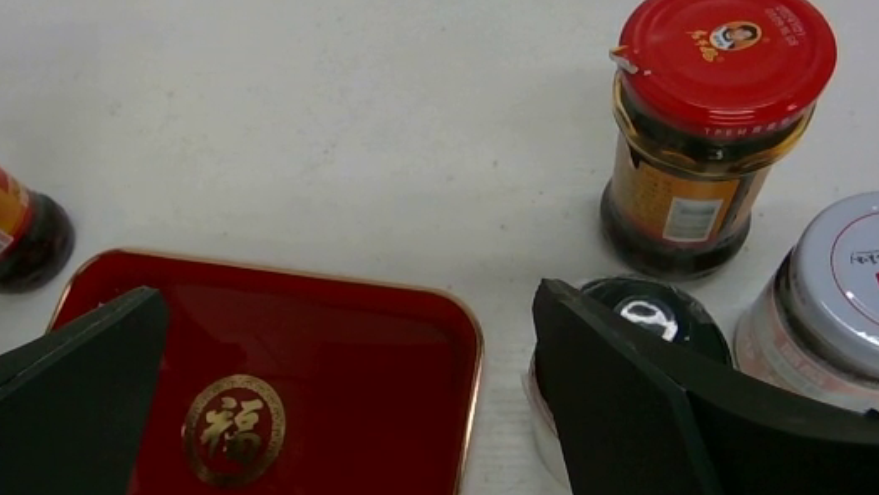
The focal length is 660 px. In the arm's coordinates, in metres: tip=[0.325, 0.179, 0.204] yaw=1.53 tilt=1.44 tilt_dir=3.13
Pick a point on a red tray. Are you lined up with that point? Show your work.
Red tray: at (302, 458)
Going straight down, the gripper lands at: (457, 458)
Error right in the picture ≈ -0.076 m
Error up in the picture ≈ 0.007 m
Picture right, in the arm's axes = (cos(yaw), sin(yaw)) = (cos(1.53), sin(1.53)) = (0.041, 0.999)
Picture up, in the arm's axes = (-sin(yaw), cos(yaw)) = (-0.999, 0.041)
Move = error right · picture right + error up · picture up = -0.076 · (0.041, 0.999) + 0.007 · (-0.999, 0.041) = (-0.010, -0.076) m
New position = tip + move = (0.325, 0.179) + (-0.010, -0.076) = (0.315, 0.103) m
Distance to move = √((-0.010)² + (-0.076)²) = 0.077 m
Lined up (within 0.02 m)? 0.077 ≥ 0.02, so no
